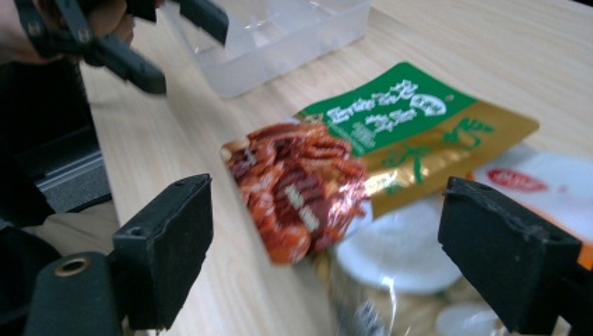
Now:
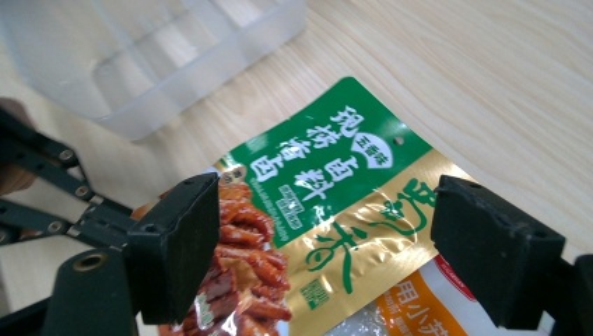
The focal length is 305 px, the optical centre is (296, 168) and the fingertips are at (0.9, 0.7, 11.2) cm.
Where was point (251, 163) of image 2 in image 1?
[326, 111]
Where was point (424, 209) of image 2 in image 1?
[478, 134]
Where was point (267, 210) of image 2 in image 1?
[344, 137]
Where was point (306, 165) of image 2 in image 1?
[374, 113]
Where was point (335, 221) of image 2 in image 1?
[403, 143]
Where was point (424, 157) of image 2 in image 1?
[471, 106]
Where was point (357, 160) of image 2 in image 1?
[416, 110]
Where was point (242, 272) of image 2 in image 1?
[326, 172]
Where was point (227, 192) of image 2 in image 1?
[307, 128]
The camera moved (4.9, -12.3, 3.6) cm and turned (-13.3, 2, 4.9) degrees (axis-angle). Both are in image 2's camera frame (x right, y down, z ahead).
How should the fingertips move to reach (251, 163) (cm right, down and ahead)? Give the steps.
Same point in image 1: (326, 111)
Lens distortion: small
Corrected for the turn = (326, 111) rotated by (13.3, -2, -4.9) degrees = (309, 31)
Shift in y = 31 − 163 = -132 px
Pixels from centre = 31 − 168 = -137 px
Depth = (focal length × move down − pixels from centre × move ahead) / shift = (305 × (-12.3) − (-137) × 3.6) / (-132) = (-3751.5 − (-493.2)) / (-132) = -3258.3 / (-132) = 24.7 cm
Right of the camera = (x − centre x) × depth / focal length = (251 − 296) × 24.7 / 305 = -3.6 cm
Down from the camera = (y − centre y) × depth / focal length = (163 − 168) × 24.7 / 305 = -0.4 cm
From the fingertips = (right, down, depth) − fingertips = (-3.6, -0.4, 24.7) − (0.9, 0.7, 11.2) = (-4.5, -1.1, 13.5) cm
Is that point where the fingertips would close? no
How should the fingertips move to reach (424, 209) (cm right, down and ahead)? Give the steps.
Same point in image 1: (478, 134)
Lens distortion: small
Corrected for the turn = (478, 134) rotated by (13.3, -2, -4.9) degrees = (468, 45)
Shift in y = 45 − 209 = -164 px
Pixels from centre = 45 − 168 = -123 px
Depth = (focal length × move down − pixels from centre × move ahead) / shift = (305 × (-12.3) − (-123) × 3.6) / (-164) = (-3751.5 − (-442.8)) / (-164) = -3308.7 / (-164) = 20.2 cm
Right of the camera = (x − centre x) × depth / focal length = (424 − 296) × 20.2 / 305 = 8.5 cm
Down from the camera = (y − centre y) × depth / focal length = (209 − 168) × 20.2 / 305 = 2.7 cm
From the fingertips = (right, down, depth) − fingertips = (8.5, 2.7, 20.2) − (0.9, 0.7, 11.2) = (7.6, 2.0, 9.0) cm
Is that point where the fingertips would close? no
